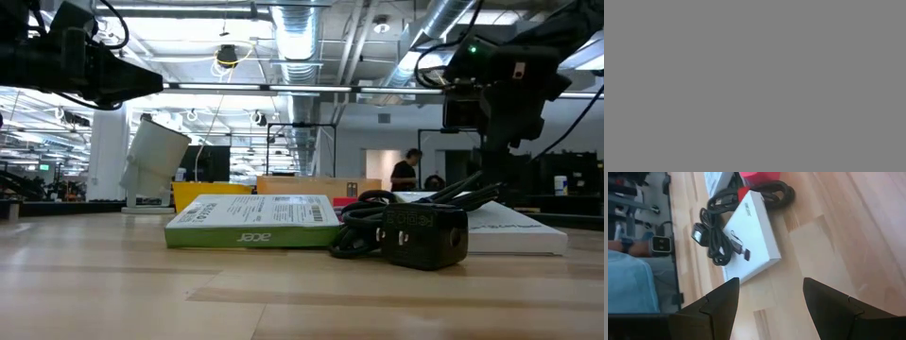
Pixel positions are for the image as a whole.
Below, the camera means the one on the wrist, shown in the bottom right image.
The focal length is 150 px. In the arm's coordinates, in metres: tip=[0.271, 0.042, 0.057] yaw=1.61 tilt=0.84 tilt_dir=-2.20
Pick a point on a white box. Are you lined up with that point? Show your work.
White box: pixel (752, 237)
Spot straight below the gripper: (812, 280)
Gap right in the picture: about -0.044 m
Gap up in the picture: about 0.045 m
Picture right, in the arm's axes = (cos(yaw), sin(yaw)) = (cos(1.61), sin(1.61)) = (-0.039, 0.999)
Picture up, in the arm's axes = (-sin(yaw), cos(yaw)) = (-0.999, -0.039)
Move = gap right * picture right + gap up * picture up = -0.044 * (-0.039, 0.999) + 0.045 * (-0.999, -0.039) = (-0.043, -0.046) m
New position = tip + move = (0.271, 0.042) + (-0.043, -0.046) = (0.228, -0.004) m
Distance to move = sqrt((-0.043)^2 + (-0.046)^2) = 0.063 m
Lined up (within 0.02 m)? 0.063 >= 0.02, so no
